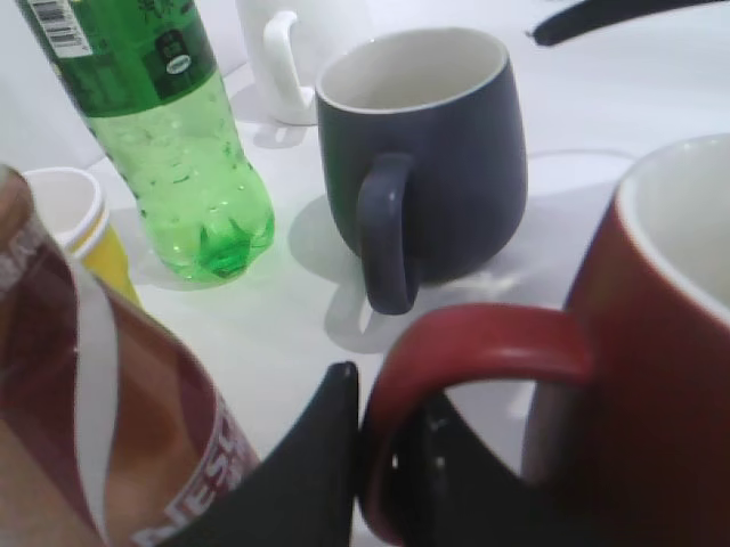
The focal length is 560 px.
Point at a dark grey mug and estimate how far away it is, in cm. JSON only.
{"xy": [422, 137], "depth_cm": 19.9}
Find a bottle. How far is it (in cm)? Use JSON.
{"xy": [132, 62], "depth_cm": 20.5}
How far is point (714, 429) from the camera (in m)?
0.073
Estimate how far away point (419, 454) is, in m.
0.085
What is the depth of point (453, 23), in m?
0.486
